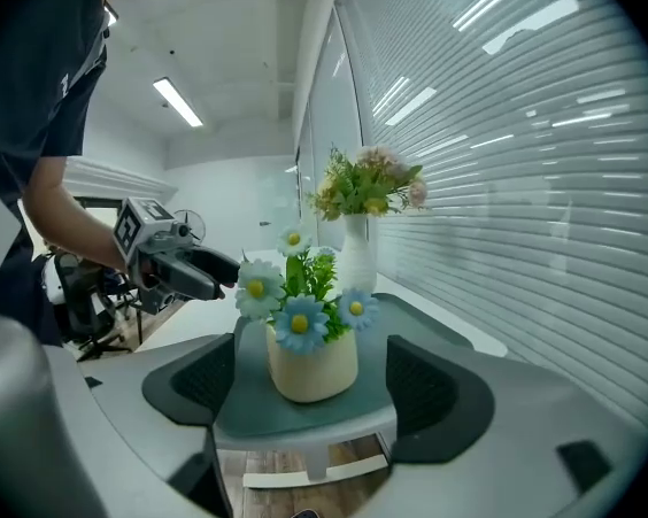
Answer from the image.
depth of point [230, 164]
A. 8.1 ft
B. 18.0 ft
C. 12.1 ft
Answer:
A. 8.1 ft
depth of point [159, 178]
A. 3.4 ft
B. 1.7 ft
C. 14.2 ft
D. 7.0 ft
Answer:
D. 7.0 ft
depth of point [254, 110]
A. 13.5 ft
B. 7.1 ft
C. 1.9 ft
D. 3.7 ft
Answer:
B. 7.1 ft
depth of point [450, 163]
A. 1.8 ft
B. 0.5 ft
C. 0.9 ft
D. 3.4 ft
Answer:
C. 0.9 ft
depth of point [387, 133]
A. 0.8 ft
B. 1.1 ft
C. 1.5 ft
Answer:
C. 1.5 ft
